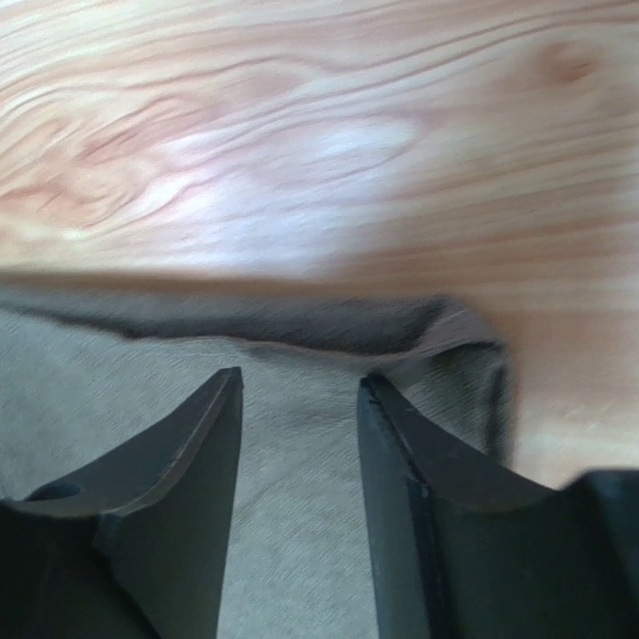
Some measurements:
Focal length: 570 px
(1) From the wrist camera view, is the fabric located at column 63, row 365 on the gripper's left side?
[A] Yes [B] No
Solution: [A] Yes
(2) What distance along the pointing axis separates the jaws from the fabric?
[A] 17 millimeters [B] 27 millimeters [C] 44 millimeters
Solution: [C] 44 millimeters
